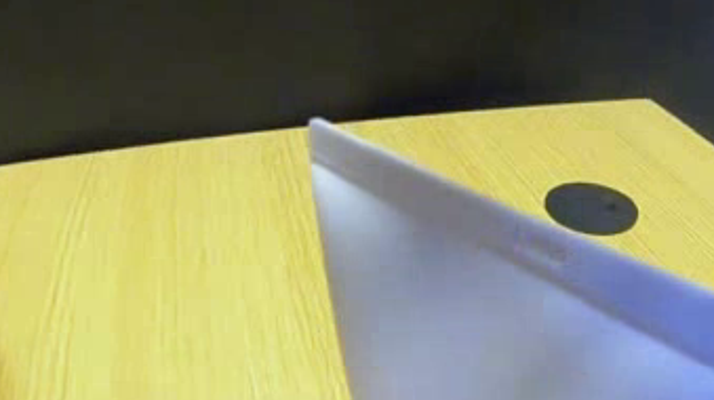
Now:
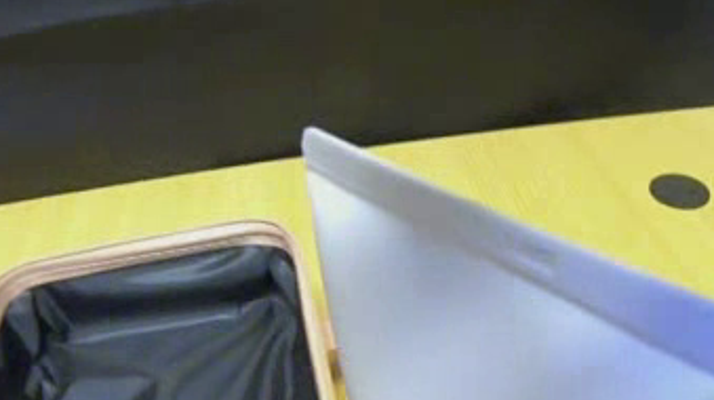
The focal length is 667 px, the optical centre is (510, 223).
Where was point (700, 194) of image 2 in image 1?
[622, 211]
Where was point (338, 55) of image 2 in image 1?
[99, 14]
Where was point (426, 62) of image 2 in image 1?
[213, 18]
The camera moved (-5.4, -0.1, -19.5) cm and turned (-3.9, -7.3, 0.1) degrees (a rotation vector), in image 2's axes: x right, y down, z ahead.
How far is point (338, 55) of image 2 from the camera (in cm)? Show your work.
Same point in image 1: (99, 14)
Lens distortion: too large to triangulate
Depth ≈ 50.5 cm
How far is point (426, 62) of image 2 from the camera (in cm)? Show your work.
Same point in image 1: (213, 18)
Lens distortion: too large to triangulate
Depth ≈ 53.4 cm
